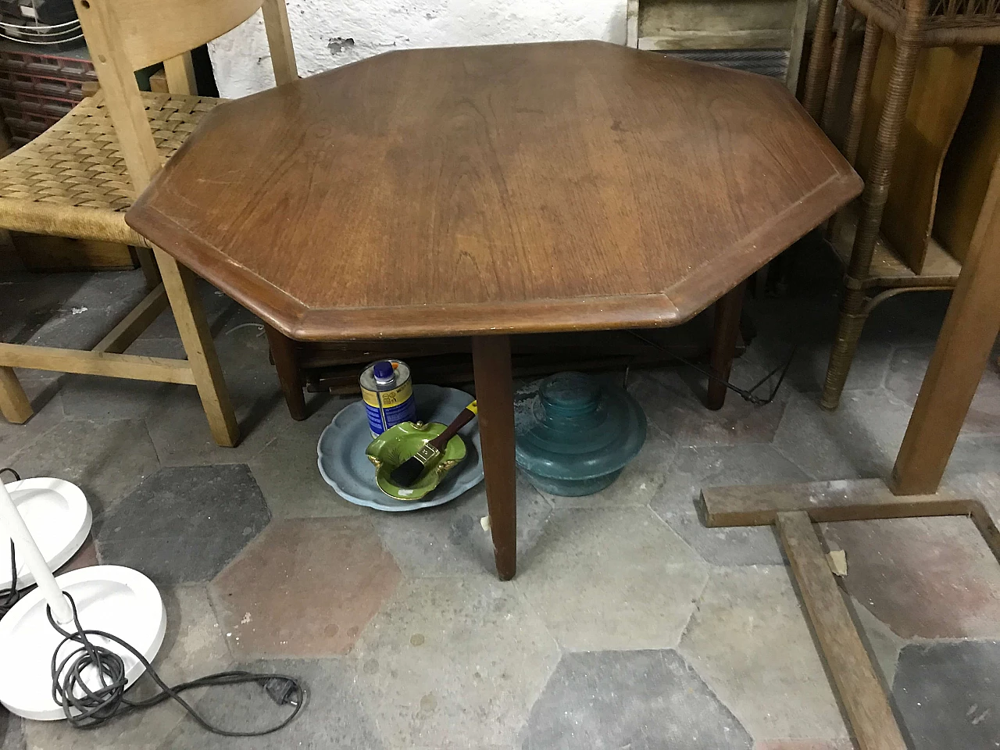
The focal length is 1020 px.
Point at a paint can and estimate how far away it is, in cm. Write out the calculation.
Pixel: (387, 395)
Edge pixels: (387, 359), (388, 428)
Size in pixels = sqrt((388 - 387)**2 + (428 - 359)**2) = 69 px
Actual size ~ 10.8 cm
Depth = focal length * actual size / size in pixels = 1020 * 10.8 / 69 = 159.7 cm
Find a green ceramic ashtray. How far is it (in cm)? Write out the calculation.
Pixel: (407, 448)
Edge pixels: (372, 463), (464, 448)
Size in pixels = sqrt((464 - 372)**2 + (463 - 448)**2) = 93 px
Actual size ~ 14.5 cm
Depth = focal length * actual size / size in pixels = 1020 * 14.5 / 93 = 159.0 cm
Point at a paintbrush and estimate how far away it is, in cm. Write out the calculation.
Pixel: (430, 450)
Edge pixels: (394, 484), (475, 406)
Size in pixels = sqrt((475 - 394)**2 + (484 - 406)**2) = 112 px
Actual size ~ 17.0 cm
Depth = focal length * actual size / size in pixels = 1020 * 17.0 / 112 = 154.8 cm
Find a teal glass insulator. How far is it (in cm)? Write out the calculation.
Pixel: (577, 434)
Edge pixels: (517, 462), (638, 405)
Size in pixels = sqrt((638 - 517)**2 + (462 - 405)**2) = 134 px
Actual size ~ 20.6 cm
Depth = focal length * actual size / size in pixels = 1020 * 20.6 / 134 = 156.8 cm
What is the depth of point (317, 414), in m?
1.768
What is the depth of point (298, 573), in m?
1.488
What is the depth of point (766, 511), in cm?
150.4
